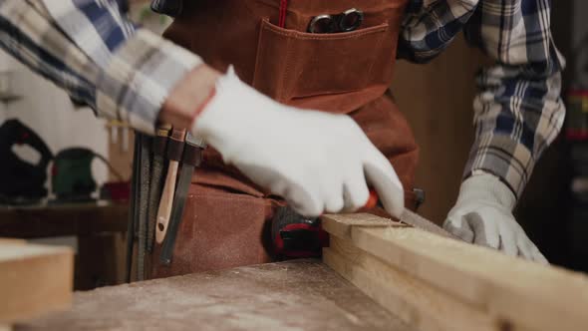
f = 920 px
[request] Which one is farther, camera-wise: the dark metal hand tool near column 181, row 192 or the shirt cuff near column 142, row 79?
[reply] The more distant is the dark metal hand tool.
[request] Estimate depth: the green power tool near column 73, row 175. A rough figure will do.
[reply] Looks like 2.11 m.
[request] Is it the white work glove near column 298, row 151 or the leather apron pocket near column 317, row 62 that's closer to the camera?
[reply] The white work glove is nearer.
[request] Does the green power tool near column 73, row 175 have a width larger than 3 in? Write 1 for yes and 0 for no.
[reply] 1
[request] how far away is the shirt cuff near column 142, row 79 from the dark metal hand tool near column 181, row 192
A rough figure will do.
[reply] It comes to 0.23 m.
